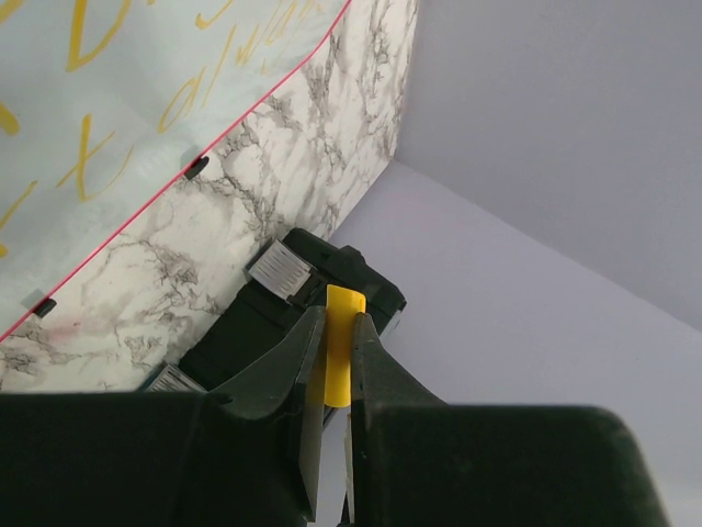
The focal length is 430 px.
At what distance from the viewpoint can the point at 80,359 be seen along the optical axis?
0.41 m

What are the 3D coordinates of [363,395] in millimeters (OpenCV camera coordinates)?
(2, 23, 77)

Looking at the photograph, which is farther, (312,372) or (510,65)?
(510,65)

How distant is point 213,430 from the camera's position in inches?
1.33

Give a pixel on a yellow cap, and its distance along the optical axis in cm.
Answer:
[340,342], 11.0 cm

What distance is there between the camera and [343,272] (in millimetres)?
625

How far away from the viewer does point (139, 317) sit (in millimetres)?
453

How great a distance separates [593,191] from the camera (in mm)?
724

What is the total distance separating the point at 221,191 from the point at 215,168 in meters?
0.03

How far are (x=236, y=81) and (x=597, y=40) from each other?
1.635 feet

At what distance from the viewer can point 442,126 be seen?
815 mm

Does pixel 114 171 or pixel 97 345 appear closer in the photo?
pixel 114 171

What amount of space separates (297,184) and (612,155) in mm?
479

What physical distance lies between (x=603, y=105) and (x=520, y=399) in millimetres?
508

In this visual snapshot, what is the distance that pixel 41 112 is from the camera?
0.12 m

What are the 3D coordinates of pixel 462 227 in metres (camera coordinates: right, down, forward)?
(0.233, -0.088, 0.921)

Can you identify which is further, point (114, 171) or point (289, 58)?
point (289, 58)

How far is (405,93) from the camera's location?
0.79 meters
